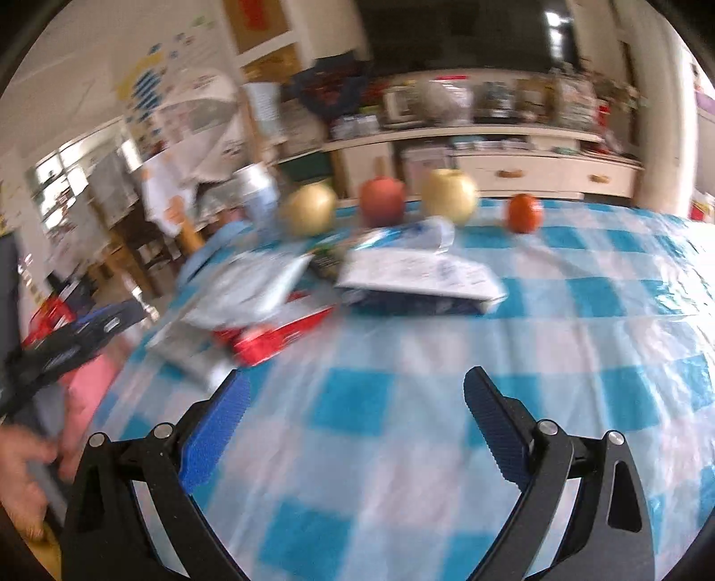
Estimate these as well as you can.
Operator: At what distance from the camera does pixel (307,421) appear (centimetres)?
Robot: 18.8 cm
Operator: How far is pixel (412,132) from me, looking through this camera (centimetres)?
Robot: 109.7 cm
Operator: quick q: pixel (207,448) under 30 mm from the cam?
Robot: no
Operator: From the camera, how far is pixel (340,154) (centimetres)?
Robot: 126.7 cm
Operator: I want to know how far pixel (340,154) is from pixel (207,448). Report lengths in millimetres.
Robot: 1422 mm
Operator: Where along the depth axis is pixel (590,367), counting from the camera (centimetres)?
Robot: 15.3 cm
